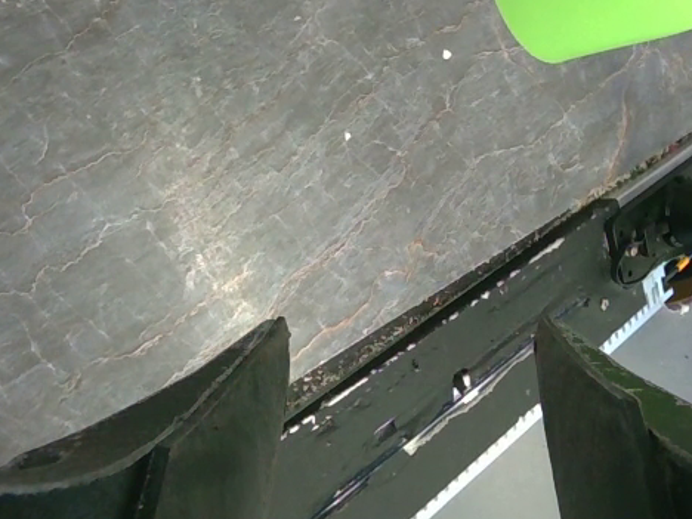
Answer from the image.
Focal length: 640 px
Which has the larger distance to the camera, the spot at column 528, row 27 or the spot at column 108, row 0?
the spot at column 108, row 0

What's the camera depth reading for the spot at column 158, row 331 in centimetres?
35.0 centimeters

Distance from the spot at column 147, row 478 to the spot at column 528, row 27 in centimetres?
19.4 centimeters

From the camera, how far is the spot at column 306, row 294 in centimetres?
39.3 centimeters

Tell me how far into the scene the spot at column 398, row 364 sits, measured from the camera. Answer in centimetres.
43.3 centimeters

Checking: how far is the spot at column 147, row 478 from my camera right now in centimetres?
7.2 centimeters

